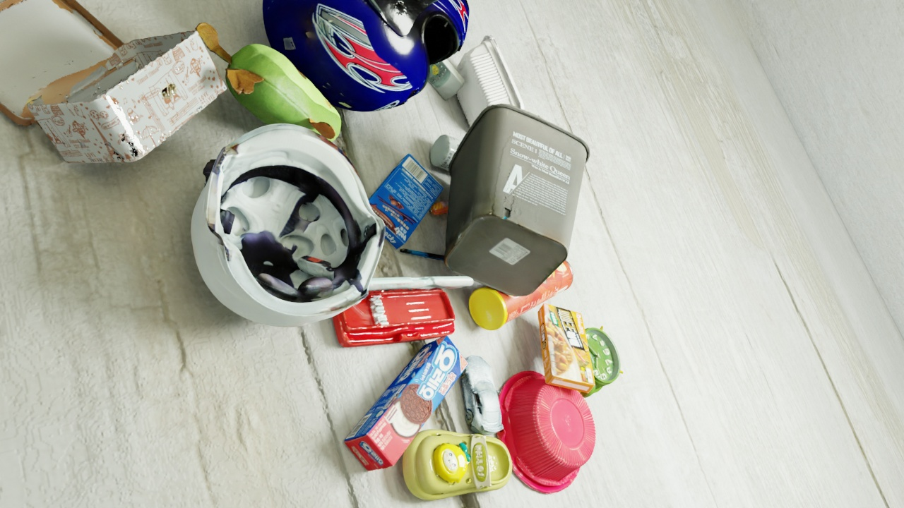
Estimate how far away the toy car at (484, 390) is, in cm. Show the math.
Edge pixels: (475, 355), (487, 435)
Physical size across the view ~ 12.1 cm
Size in pixels = sqrt((487 - 475)**2 + (435 - 355)**2) = 81 px
Focal length ~ 650 px
Depth = focal length * physical size / size in pixels = 650 * 12.1 / 81 = 97.1 cm
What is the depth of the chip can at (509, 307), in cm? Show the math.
Edge pixels: (469, 313), (572, 281)
Physical size across the view ~ 18.2 cm
Size in pixels = sqrt((572 - 469)**2 + (313 - 281)**2) = 108 px
Depth = focal length * physical size / size in pixels = 650 * 18.2 / 108 = 109.5 cm
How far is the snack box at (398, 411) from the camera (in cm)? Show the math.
Edge pixels: (454, 344), (361, 464)
Physical size across the view ~ 20.5 cm
Size in pixels = sqrt((454 - 361)**2 + (464 - 344)**2) = 152 px
Depth = focal length * physical size / size in pixels = 650 * 20.5 / 152 = 87.7 cm
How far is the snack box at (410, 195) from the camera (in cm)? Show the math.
Edge pixels: (436, 179), (386, 239)
Physical size across the view ~ 12.5 cm
Size in pixels = sqrt((436 - 386)**2 + (239 - 179)**2) = 78 px
Depth = focal length * physical size / size in pixels = 650 * 12.5 / 78 = 104.2 cm
